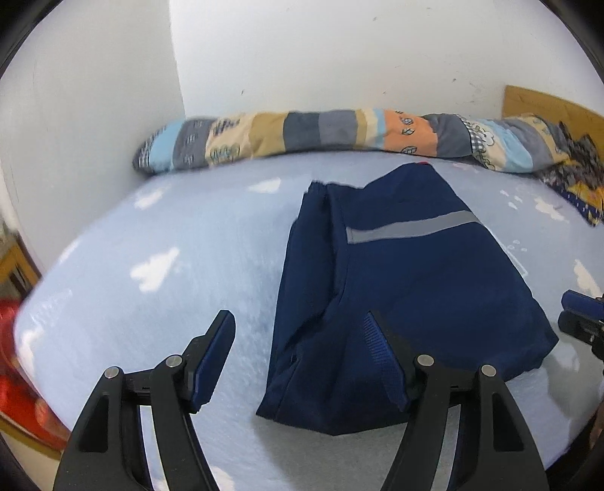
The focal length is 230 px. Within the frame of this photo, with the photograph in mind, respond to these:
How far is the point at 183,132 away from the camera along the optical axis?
0.658 meters

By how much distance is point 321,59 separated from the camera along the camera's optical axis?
32.60 inches

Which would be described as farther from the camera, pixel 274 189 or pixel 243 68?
pixel 243 68

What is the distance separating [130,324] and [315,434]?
0.240 meters

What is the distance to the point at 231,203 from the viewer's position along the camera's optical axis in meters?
0.438

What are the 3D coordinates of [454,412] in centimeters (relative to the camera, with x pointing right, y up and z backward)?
(12.0, -12.4, -11.9)

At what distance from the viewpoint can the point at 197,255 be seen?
12.30 inches

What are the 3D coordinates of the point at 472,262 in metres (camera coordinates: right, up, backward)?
(0.175, -0.009, -0.191)

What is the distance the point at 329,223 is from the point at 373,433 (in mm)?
217

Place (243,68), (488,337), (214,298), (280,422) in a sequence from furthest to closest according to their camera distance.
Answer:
(243,68) → (214,298) → (488,337) → (280,422)

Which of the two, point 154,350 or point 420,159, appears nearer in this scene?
point 154,350

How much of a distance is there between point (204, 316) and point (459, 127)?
2.613 feet

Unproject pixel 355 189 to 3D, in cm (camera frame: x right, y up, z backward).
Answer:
(7.9, 9.1, -32.0)

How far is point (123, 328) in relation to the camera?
213mm

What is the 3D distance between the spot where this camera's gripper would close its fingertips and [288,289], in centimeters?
7.0

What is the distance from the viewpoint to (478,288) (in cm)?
16.7

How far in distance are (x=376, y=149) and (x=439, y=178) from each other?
38.2cm

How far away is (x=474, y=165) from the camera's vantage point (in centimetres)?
55.0

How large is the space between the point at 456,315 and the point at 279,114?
73.2 cm

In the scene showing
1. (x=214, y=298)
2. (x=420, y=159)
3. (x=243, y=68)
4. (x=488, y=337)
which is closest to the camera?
(x=488, y=337)

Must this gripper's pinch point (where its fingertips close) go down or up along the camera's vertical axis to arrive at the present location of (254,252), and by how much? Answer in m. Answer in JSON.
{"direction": "up", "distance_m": 0.036}

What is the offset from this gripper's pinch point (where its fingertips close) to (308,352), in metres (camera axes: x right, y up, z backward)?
(0.005, -0.027, -0.004)

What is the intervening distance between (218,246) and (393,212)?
244 millimetres

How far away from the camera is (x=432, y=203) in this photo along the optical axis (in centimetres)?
26.2

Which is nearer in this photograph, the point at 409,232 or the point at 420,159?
the point at 409,232

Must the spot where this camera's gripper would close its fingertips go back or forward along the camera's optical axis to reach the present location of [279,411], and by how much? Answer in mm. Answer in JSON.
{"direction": "back", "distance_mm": 27}

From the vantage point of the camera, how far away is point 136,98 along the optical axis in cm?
60.4
